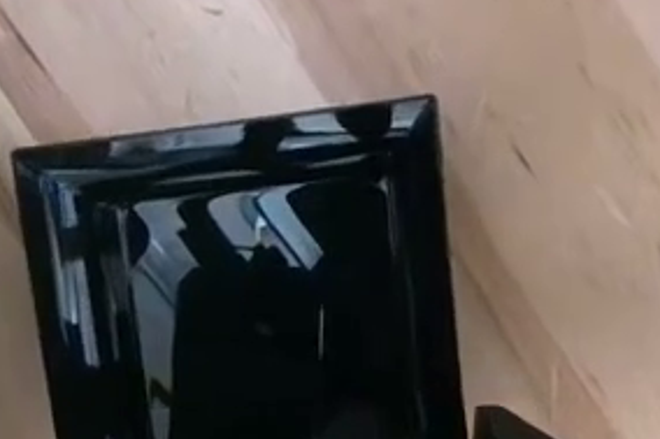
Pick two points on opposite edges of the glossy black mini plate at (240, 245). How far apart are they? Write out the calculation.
Actual size: about 6.2 cm
Edges: (43, 353), (450, 316)
Apparent size = sqrt((450 - 43)^2 + (353 - 316)^2) = 409 px
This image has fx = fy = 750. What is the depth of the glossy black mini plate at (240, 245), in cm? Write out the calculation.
Depth = focal length * actual size / apparent size = 750 * 6.2 / 409 = 11.4 cm
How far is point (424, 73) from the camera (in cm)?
11.5
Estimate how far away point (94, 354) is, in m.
0.115
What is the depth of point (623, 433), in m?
0.118
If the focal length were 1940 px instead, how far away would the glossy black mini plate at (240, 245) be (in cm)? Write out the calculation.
Depth = focal length * actual size / apparent size = 1940 * 6.2 / 409 = 29.4 cm
